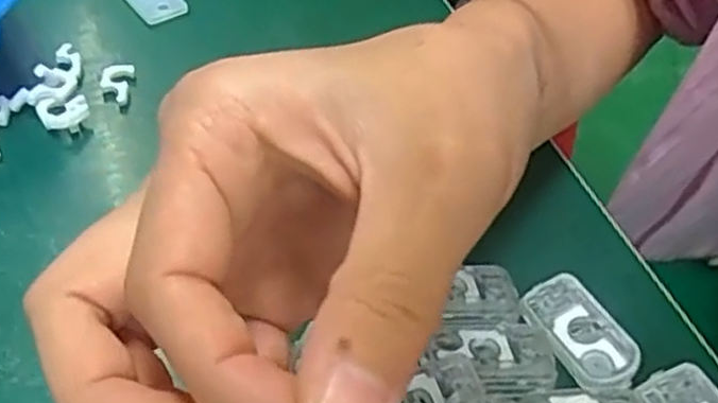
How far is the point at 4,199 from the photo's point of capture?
0.26m

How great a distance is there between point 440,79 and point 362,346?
5.6 centimetres

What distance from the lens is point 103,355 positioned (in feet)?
0.47

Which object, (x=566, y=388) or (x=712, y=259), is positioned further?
(x=712, y=259)

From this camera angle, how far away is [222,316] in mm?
133

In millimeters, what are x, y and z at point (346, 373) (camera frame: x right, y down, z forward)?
(-2, 27, 124)

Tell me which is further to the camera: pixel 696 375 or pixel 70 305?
pixel 696 375

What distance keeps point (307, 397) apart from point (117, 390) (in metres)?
0.04

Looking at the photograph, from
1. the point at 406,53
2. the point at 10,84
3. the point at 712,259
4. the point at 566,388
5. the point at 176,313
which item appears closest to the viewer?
the point at 176,313

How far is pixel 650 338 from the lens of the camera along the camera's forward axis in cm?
24.2

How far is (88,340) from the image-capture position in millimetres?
143

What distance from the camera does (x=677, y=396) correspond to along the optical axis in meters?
0.23

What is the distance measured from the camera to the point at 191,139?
14.1cm

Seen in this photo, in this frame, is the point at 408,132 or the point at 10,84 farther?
the point at 10,84

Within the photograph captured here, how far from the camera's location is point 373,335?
12.6 centimetres

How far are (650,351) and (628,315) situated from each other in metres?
0.01

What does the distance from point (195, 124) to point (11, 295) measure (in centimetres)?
13.1

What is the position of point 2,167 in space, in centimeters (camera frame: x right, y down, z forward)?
(-13.2, -1.3, 27.1)

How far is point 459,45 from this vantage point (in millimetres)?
161

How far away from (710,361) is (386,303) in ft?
0.49

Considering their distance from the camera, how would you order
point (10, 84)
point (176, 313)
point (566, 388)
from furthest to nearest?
point (10, 84) → point (566, 388) → point (176, 313)

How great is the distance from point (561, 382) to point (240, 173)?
0.13m

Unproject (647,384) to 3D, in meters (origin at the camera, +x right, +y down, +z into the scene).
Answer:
(0.081, 0.052, 0.234)
